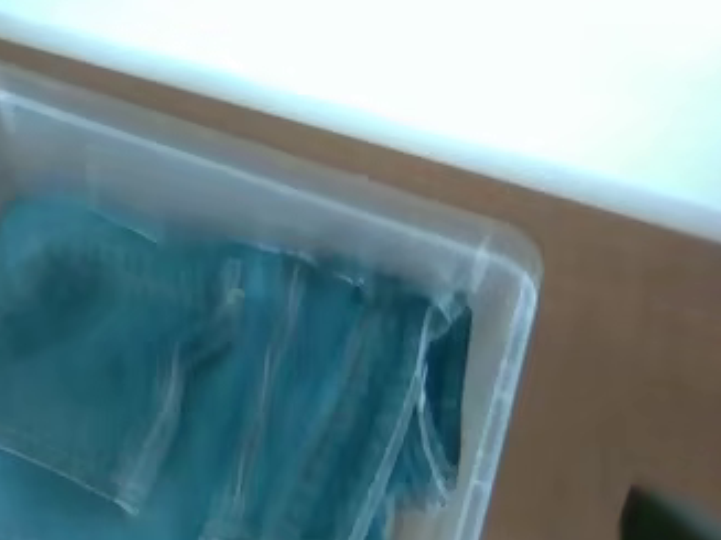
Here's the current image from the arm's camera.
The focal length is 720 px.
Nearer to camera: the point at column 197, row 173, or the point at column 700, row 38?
the point at column 197, row 173
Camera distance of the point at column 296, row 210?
433 millimeters
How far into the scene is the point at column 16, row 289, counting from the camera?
380 millimeters
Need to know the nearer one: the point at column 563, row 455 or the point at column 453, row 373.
the point at column 453, row 373
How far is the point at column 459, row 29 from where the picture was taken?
560 millimeters
